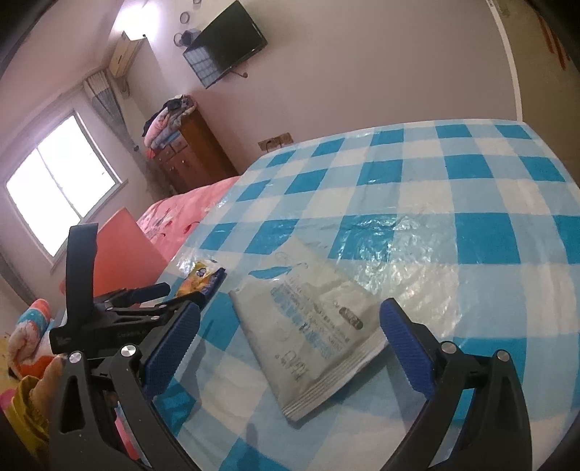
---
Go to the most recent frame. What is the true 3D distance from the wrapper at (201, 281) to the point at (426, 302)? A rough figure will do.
230 mm.

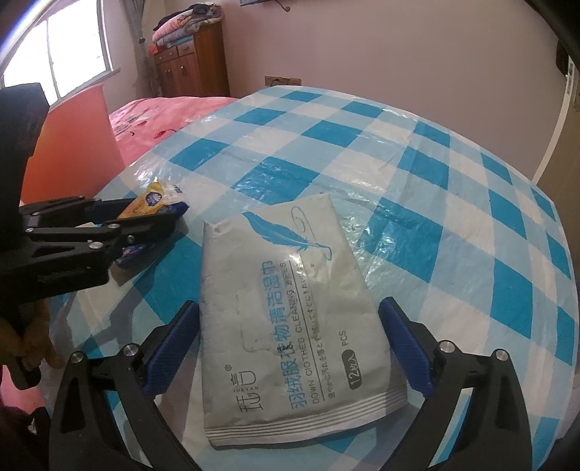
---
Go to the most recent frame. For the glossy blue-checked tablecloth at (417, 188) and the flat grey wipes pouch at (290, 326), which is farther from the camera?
The glossy blue-checked tablecloth.

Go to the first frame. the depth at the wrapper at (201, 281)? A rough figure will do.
245 mm.

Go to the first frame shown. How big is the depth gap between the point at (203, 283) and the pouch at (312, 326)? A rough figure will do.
105 mm.

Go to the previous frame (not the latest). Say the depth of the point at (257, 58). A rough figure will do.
1152 mm.

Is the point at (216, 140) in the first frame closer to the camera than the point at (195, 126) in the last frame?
No.

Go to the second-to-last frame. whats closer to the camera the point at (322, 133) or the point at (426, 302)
The point at (426, 302).

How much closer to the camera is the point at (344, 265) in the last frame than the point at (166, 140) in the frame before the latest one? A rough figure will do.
1700 mm.

